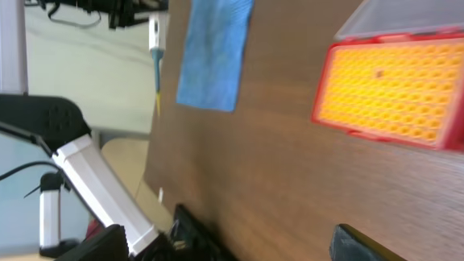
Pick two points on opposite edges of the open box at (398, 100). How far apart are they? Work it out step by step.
True size ≈ 8.8 cm
Edge pixels: (392, 142), (408, 33)
Apparent size = √((408 − 392)² + (142 − 33)²) = 110 px
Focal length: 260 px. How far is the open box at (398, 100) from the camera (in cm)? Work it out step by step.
Distance from the camera = focal length × true size ÷ apparent size = 260 × 8.8 ÷ 110 = 20.8 cm
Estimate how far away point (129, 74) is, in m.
1.603
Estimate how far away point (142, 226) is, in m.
0.418
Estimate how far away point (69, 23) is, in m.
1.393
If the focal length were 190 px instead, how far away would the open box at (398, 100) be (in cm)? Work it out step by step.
Distance from the camera = focal length × true size ÷ apparent size = 190 × 8.8 ÷ 110 = 15.2 cm
